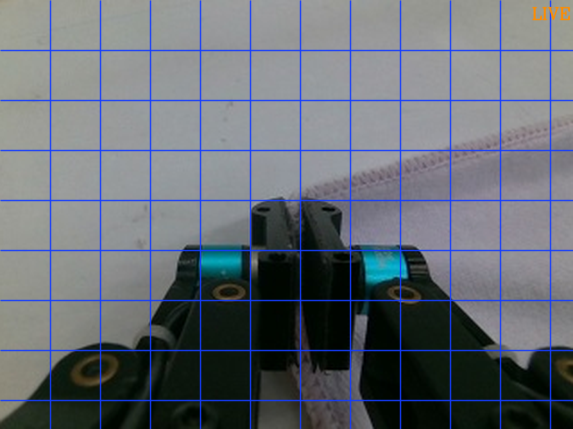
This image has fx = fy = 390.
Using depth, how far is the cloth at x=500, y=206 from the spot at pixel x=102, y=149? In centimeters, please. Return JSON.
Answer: {"value_cm": 13.4}
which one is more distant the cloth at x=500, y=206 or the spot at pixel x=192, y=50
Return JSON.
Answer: {"value": "spot at pixel x=192, y=50"}
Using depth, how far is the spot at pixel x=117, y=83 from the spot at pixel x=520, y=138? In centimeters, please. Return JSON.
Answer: {"value_cm": 15.3}
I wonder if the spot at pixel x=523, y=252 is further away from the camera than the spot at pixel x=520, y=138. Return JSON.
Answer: {"value": false}
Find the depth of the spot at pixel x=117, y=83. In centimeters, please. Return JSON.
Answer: {"value_cm": 14.2}
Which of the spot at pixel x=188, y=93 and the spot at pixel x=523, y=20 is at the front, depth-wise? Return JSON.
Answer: {"value": "spot at pixel x=188, y=93"}
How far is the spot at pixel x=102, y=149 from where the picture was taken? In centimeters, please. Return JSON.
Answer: {"value_cm": 12.6}
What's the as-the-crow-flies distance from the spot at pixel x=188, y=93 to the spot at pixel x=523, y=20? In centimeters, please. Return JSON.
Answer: {"value_cm": 16.4}
